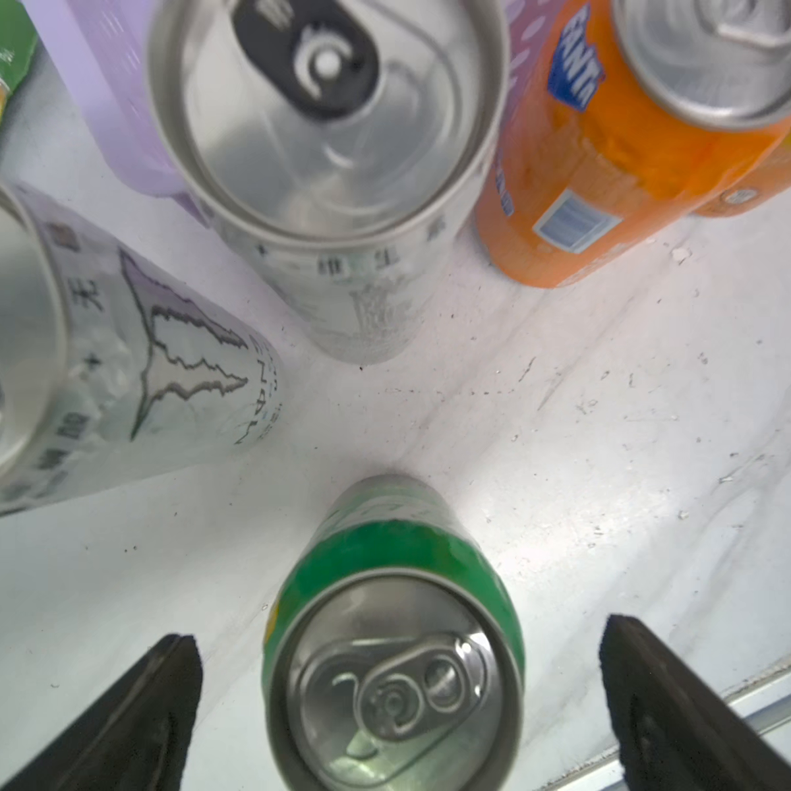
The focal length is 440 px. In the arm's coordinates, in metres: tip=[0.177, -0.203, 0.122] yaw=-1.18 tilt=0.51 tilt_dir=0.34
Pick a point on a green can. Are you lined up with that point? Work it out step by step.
Green can: at (394, 641)
Where the gripper would land: (375, 646)
Gap right in the picture ~ 0.004 m
Gap up in the picture ~ 0.001 m
Picture right, in the arm's axes = (cos(yaw), sin(yaw)) = (cos(-1.18), sin(-1.18)) = (0.381, -0.925)
Picture up, in the arm's axes = (-sin(yaw), cos(yaw)) = (0.925, 0.381)
Move = gap right * picture right + gap up * picture up = 0.004 * (0.381, -0.925) + 0.001 * (0.925, 0.381) = (0.002, -0.003) m
Goal = tip + move = (0.177, -0.203) + (0.002, -0.003) = (0.179, -0.206) m
Length of the move = sqrt(0.002**2 + (-0.003)**2) = 0.004 m
Lined up (within 0.02 m)? 0.004 < 0.02, so yes
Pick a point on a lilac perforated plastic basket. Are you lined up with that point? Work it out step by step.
Lilac perforated plastic basket: at (91, 31)
Where the gripper would land: (375, 646)
Gap right in the picture ~ -0.082 m
Gap up in the picture ~ 0.151 m
Picture right, in the arm's axes = (cos(yaw), sin(yaw)) = (cos(-1.18), sin(-1.18)) = (0.381, -0.925)
Picture up, in the arm's axes = (-sin(yaw), cos(yaw)) = (0.925, 0.381)
Move = gap right * picture right + gap up * picture up = -0.082 * (0.381, -0.925) + 0.151 * (0.925, 0.381) = (0.108, 0.133) m
Goal = tip + move = (0.177, -0.203) + (0.108, 0.133) = (0.285, -0.070) m
Length of the move = sqrt(0.108**2 + 0.133**2) = 0.171 m
Lined up (within 0.02 m)? 0.171 >= 0.02, so no
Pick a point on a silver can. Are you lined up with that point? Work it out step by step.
Silver can: at (328, 108)
Where the gripper would land: (375, 646)
Gap right in the picture ~ -0.009 m
Gap up in the picture ~ 0.089 m
Picture right, in the arm's axes = (cos(yaw), sin(yaw)) = (cos(-1.18), sin(-1.18)) = (0.381, -0.925)
Picture up, in the arm's axes = (-sin(yaw), cos(yaw)) = (0.925, 0.381)
Move = gap right * picture right + gap up * picture up = -0.009 * (0.381, -0.925) + 0.089 * (0.925, 0.381) = (0.079, 0.042) m
Goal = tip + move = (0.177, -0.203) + (0.079, 0.042) = (0.256, -0.161) m
Length of the move = sqrt(0.079**2 + 0.042**2) = 0.089 m
Lined up (within 0.02 m)? 0.089 >= 0.02, so no
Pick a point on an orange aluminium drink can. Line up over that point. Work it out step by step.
Orange aluminium drink can: at (666, 94)
Where the gripper would land: (375, 646)
Gap right in the picture ~ 0.062 m
Gap up in the picture ~ 0.111 m
Picture right, in the arm's axes = (cos(yaw), sin(yaw)) = (cos(-1.18), sin(-1.18)) = (0.381, -0.925)
Picture up, in the arm's axes = (-sin(yaw), cos(yaw)) = (0.925, 0.381)
Move = gap right * picture right + gap up * picture up = 0.062 * (0.381, -0.925) + 0.111 * (0.925, 0.381) = (0.126, -0.015) m
Goal = tip + move = (0.177, -0.203) + (0.126, -0.015) = (0.303, -0.218) m
Length of the move = sqrt(0.126**2 + (-0.015)**2) = 0.127 m
Lined up already (within 0.02 m)? 0.127 >= 0.02, so no
